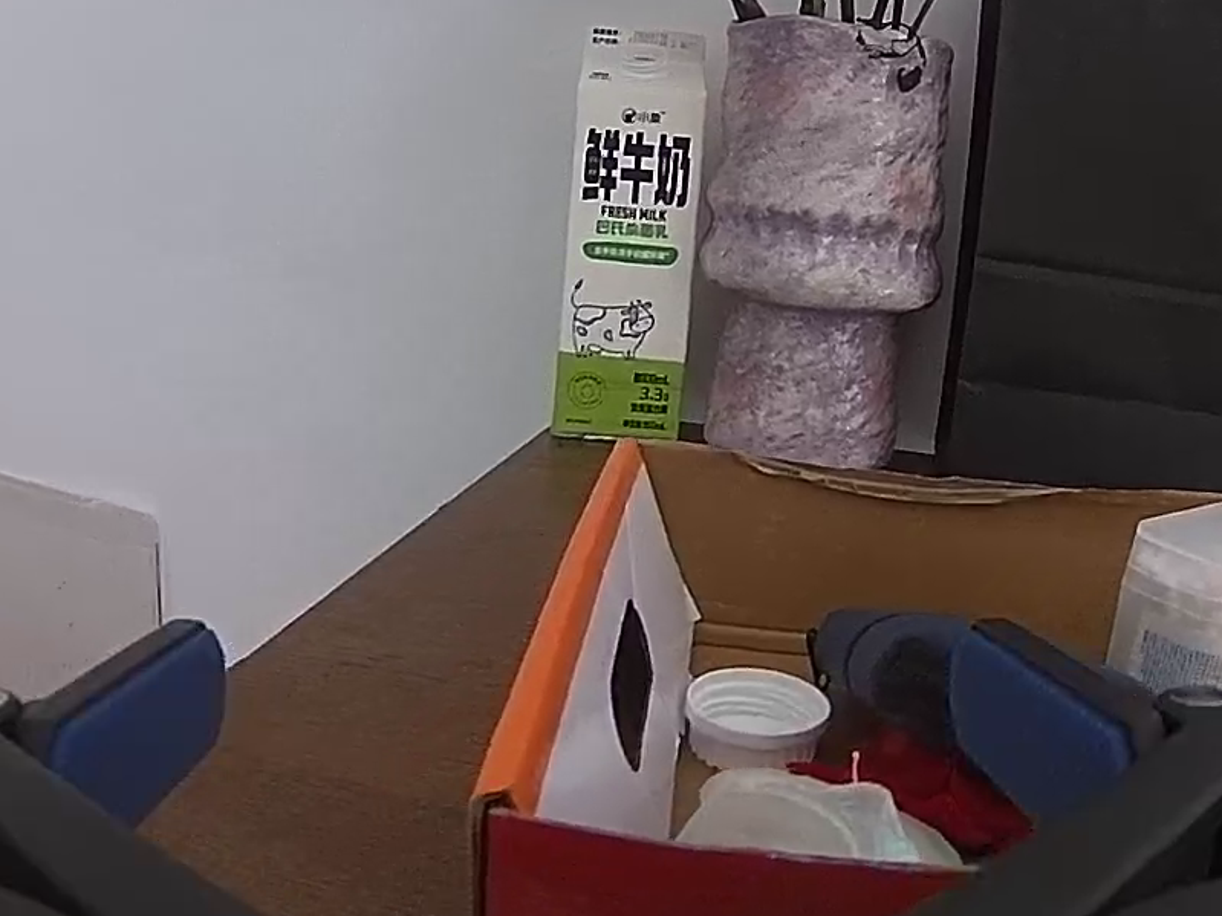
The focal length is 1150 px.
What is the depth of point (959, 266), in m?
0.59
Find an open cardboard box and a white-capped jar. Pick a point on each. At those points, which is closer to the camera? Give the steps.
Open cardboard box: at (565, 595), depth ≈ 24.8 cm
White-capped jar: at (756, 716), depth ≈ 31.1 cm
Compare the depths: 24.8 < 31.1
Closer to the camera: open cardboard box
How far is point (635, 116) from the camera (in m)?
0.63
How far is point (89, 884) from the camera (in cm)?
6.5
